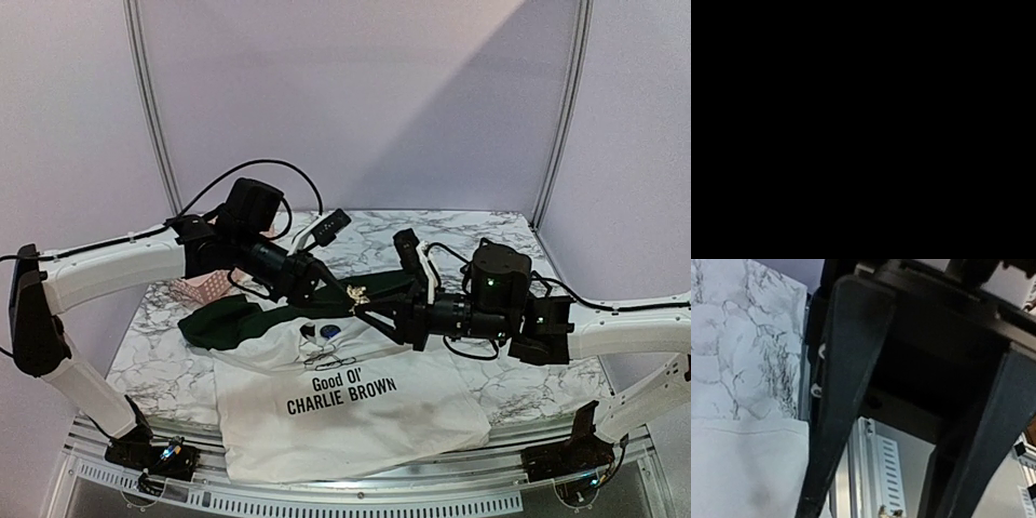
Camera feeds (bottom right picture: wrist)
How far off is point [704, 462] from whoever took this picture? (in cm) It's roughly 32.6 cm from the lens.
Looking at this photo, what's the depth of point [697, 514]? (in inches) Estimated at 11.4 in.
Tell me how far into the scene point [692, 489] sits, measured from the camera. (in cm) It's roughly 30.1 cm from the lens.
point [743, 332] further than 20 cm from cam Yes
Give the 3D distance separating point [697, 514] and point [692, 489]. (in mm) Estimated: 24 mm.
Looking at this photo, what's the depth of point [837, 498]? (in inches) The camera is 16.5 in from point [837, 498].
